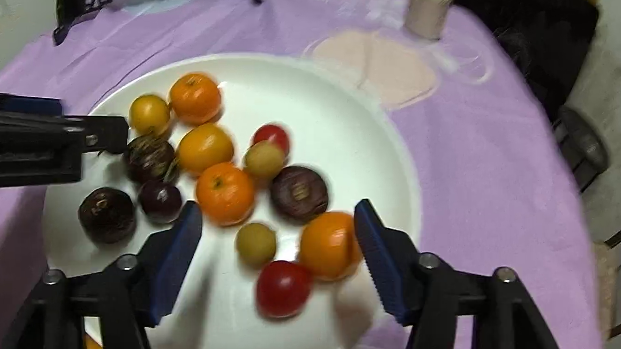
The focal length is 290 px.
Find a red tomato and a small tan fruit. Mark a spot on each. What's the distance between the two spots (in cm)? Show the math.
Red tomato: pixel (284, 287), depth ≈ 12.6 cm
Small tan fruit: pixel (256, 243), depth ≈ 14.7 cm
Gap across the image ≈ 2.2 cm
Depth gap = 14.7 - 12.6 = 2.1 cm
Distance = sqrt(gap across the image^2 + depth gap^2) = sqrt(2.2^2 + 2.1^2) = 3.0 cm
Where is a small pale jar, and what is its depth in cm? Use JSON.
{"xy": [428, 13], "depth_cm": 34.6}
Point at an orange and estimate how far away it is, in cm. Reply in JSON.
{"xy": [225, 192], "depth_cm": 16.3}
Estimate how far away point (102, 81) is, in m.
0.283
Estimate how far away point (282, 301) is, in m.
0.125
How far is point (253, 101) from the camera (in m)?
0.251
